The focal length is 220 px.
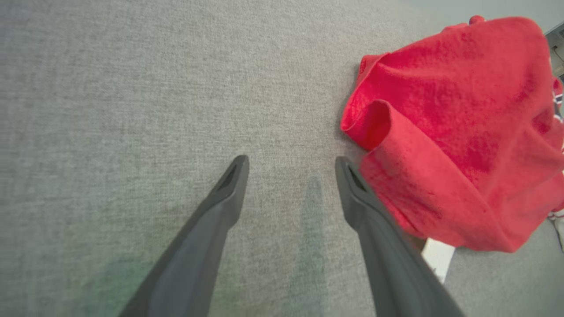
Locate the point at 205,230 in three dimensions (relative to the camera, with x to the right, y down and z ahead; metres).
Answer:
(-0.024, 0.025, 0.068)

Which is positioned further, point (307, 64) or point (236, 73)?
point (307, 64)

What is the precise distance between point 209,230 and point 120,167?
0.052 meters

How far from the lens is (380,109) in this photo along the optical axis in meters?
0.121

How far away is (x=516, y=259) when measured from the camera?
0.168 meters

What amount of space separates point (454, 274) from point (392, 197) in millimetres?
73

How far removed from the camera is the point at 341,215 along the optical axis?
118 millimetres

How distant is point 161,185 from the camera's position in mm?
92

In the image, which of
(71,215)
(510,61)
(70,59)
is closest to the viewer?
(71,215)

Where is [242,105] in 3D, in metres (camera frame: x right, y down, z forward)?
(-0.022, -0.026, 0.121)

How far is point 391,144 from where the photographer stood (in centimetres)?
11.0

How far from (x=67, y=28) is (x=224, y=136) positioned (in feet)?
0.323

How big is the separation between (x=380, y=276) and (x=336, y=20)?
210 millimetres

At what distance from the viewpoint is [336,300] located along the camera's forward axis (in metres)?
0.102

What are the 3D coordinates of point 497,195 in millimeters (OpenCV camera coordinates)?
(145, 30, 139)

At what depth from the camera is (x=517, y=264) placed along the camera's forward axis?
0.549 ft

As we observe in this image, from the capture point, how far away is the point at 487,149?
0.130 meters

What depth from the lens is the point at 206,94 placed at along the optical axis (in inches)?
4.56

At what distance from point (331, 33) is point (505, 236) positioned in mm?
192

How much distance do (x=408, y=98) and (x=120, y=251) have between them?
17.6 cm

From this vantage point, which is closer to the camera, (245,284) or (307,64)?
(245,284)

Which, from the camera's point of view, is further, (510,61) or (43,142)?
(510,61)

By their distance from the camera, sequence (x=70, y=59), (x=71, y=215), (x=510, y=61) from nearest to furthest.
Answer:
(x=71, y=215), (x=70, y=59), (x=510, y=61)
